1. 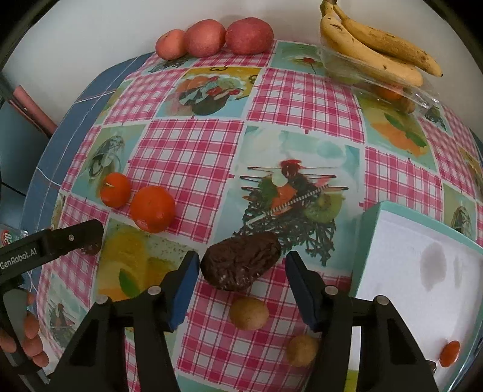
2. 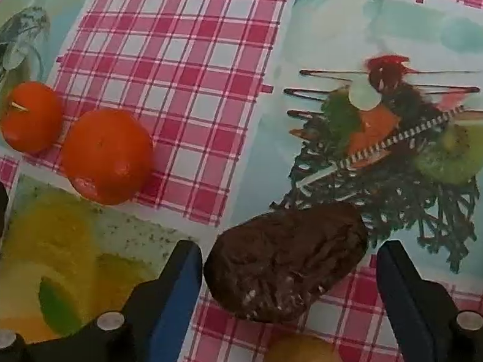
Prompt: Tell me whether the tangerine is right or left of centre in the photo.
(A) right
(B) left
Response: B

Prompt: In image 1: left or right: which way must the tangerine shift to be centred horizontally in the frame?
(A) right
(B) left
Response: A

